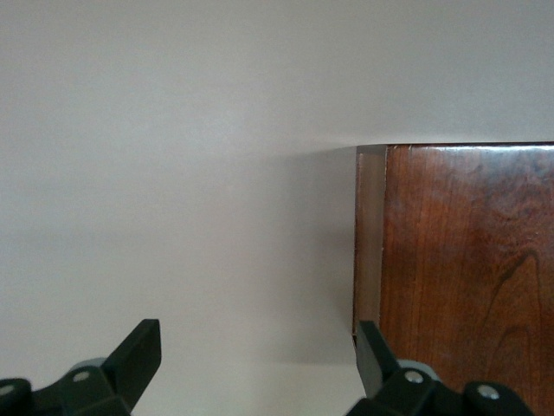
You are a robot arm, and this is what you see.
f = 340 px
the box near x=467, y=260 depth (from camera) ... 36.5 cm.
left/right shift for the box near x=467, y=260 ... Right: 21.6 cm.
